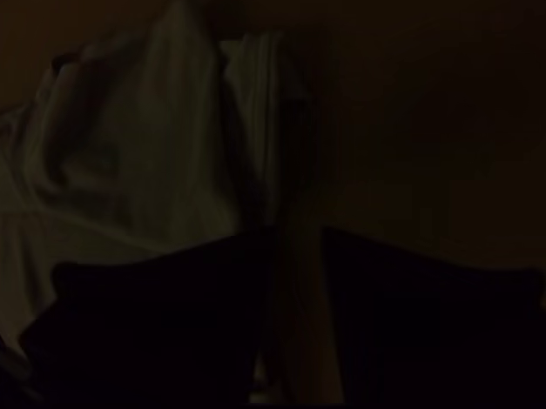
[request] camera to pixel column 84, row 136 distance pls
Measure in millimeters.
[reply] It's about 162 millimeters away.
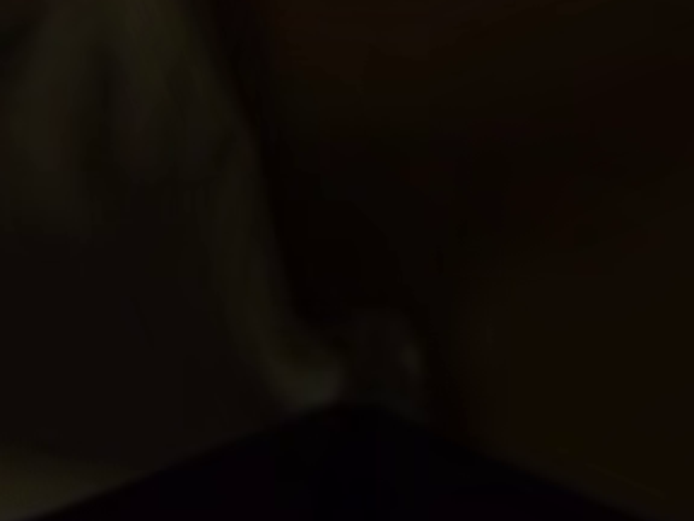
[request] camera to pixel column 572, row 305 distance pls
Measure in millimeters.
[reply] It's about 188 millimeters away.
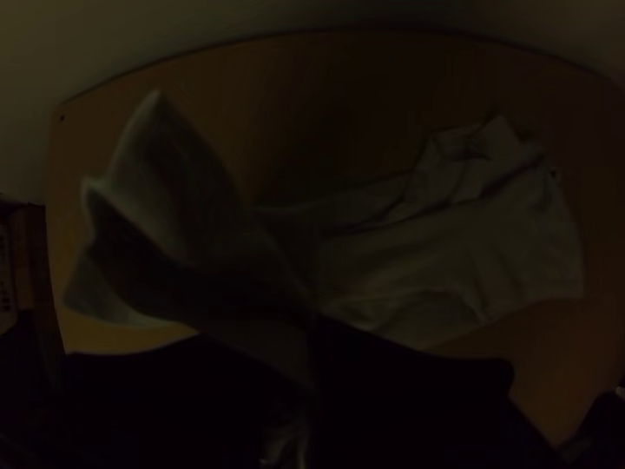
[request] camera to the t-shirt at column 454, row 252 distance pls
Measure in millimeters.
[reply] It's about 280 millimeters away.
